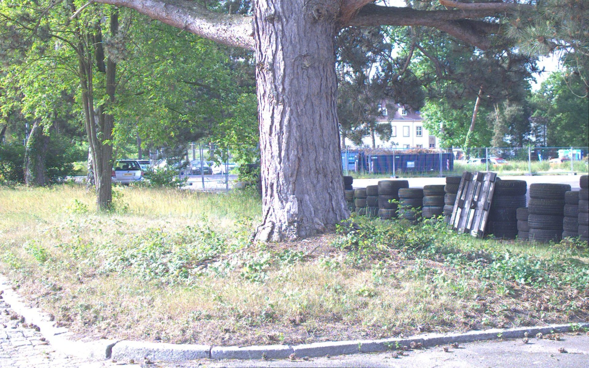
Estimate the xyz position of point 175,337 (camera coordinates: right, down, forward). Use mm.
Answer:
(-897, 1190, 8012)

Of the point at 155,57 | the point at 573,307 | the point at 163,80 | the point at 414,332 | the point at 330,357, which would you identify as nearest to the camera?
the point at 330,357

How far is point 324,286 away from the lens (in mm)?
9414

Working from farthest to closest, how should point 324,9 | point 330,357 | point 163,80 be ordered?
1. point 163,80
2. point 324,9
3. point 330,357

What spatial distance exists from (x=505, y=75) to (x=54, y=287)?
8.62 m

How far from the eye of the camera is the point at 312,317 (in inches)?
334

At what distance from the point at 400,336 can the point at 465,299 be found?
3.71 feet

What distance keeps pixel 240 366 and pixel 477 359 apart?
5.71 feet

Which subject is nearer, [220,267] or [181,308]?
[181,308]

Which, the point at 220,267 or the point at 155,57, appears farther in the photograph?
the point at 155,57

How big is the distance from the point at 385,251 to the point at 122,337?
353 cm

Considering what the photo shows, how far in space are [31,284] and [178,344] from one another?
463 cm

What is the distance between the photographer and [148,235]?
15.7 metres

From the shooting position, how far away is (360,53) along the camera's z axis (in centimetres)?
1844

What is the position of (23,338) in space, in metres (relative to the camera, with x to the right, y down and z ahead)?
(-2.29, 1.34, 8.96)

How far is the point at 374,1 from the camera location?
11.6m

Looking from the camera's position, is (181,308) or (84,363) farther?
(181,308)

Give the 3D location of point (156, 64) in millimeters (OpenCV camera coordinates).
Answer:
(-2902, -2468, 22502)

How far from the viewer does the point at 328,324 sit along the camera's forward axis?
841cm

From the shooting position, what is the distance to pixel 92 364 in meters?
7.85

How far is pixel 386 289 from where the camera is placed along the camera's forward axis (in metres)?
9.38

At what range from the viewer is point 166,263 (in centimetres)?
1101

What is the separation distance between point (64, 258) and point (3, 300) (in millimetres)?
2115
